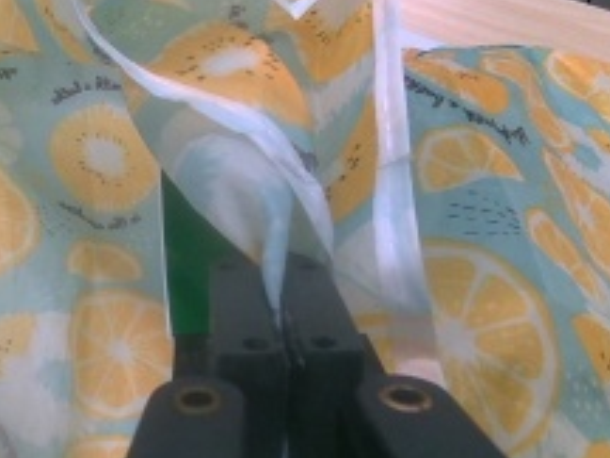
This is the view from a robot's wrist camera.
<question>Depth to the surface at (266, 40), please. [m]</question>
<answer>0.173 m.</answer>
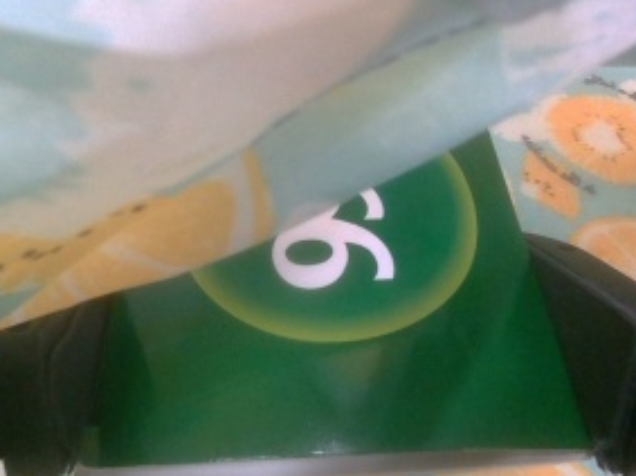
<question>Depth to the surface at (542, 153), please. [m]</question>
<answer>0.199 m.</answer>
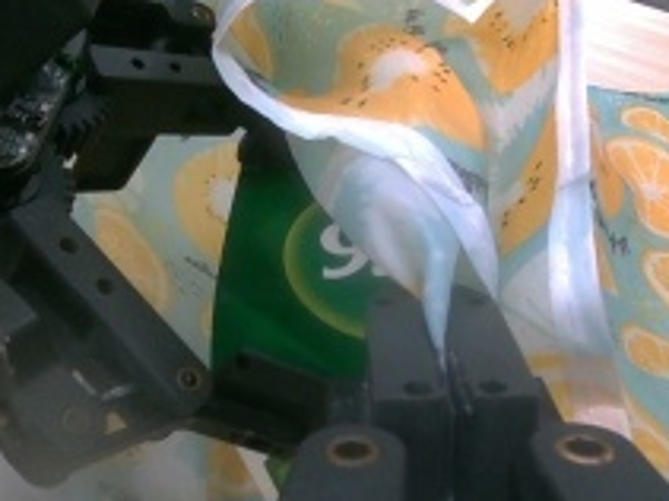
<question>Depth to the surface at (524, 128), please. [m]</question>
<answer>0.148 m.</answer>
